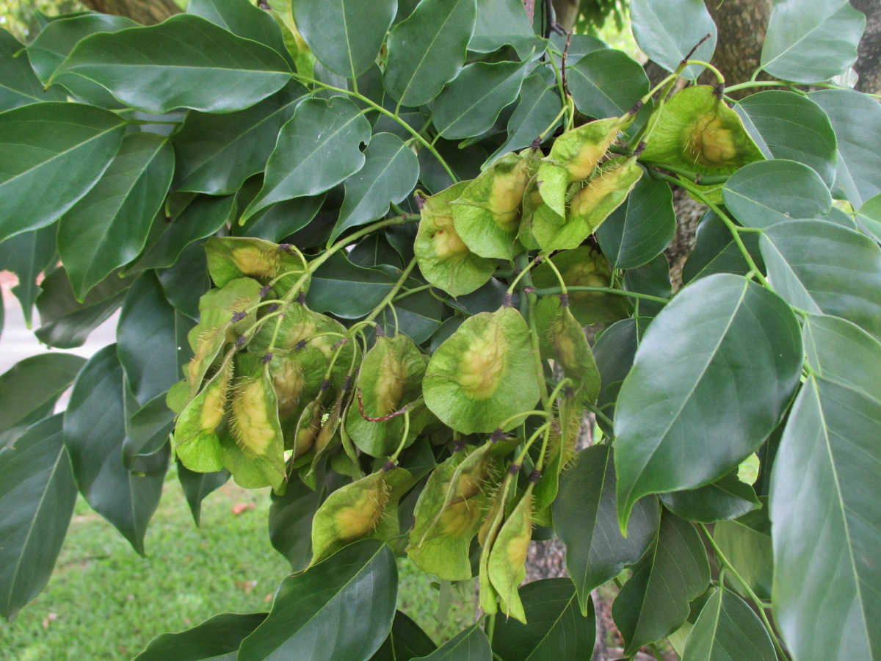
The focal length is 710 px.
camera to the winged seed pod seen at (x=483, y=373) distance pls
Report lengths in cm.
30.1
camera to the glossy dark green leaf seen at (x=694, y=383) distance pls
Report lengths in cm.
24.8
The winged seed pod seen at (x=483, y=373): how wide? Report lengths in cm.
4.7
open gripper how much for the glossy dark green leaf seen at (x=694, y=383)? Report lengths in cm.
5.4
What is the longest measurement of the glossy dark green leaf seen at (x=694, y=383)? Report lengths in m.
0.094
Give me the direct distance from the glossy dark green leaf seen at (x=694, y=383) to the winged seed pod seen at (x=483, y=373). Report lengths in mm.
88
